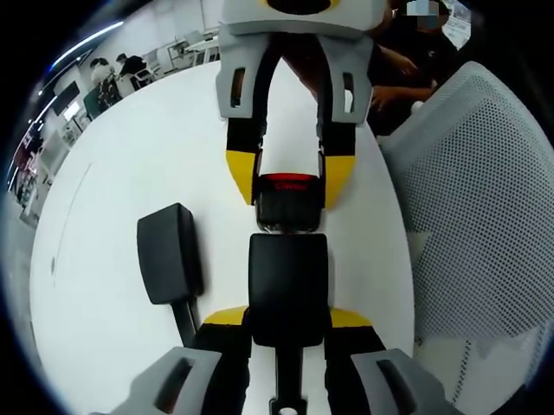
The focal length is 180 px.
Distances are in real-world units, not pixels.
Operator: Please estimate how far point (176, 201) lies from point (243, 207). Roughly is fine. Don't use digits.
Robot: Seventy-five millimetres
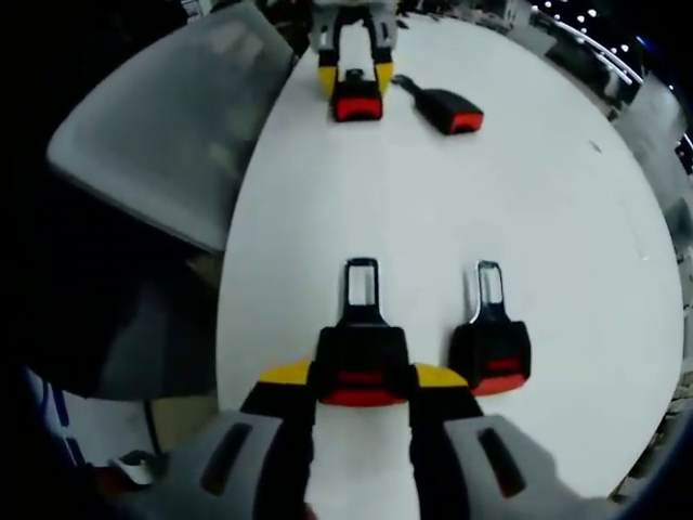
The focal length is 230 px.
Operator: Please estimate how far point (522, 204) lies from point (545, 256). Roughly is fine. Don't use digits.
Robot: Fifty-three millimetres
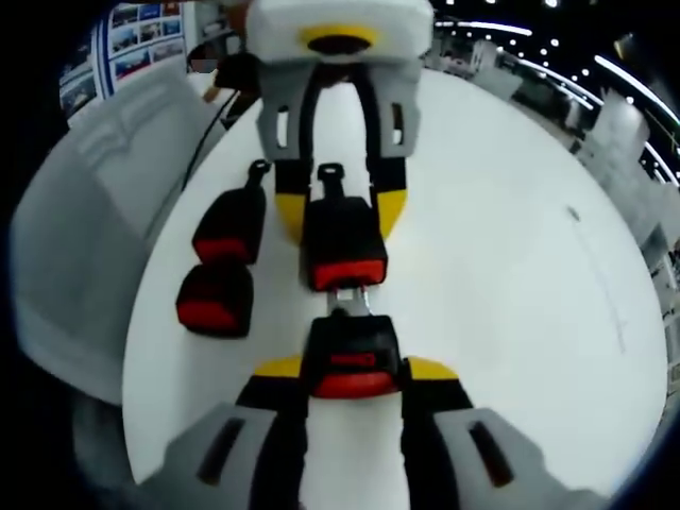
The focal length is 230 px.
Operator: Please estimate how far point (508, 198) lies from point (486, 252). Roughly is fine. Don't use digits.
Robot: One hundred twenty-four millimetres
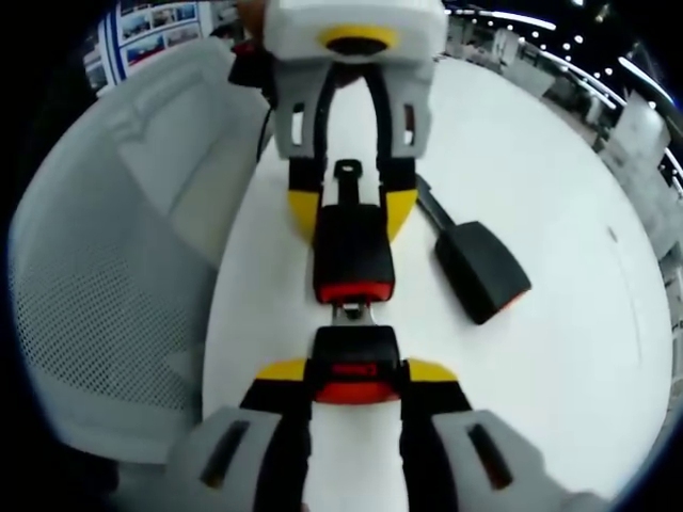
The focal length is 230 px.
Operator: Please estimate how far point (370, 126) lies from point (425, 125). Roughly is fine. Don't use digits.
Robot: One hundred ninety-seven millimetres
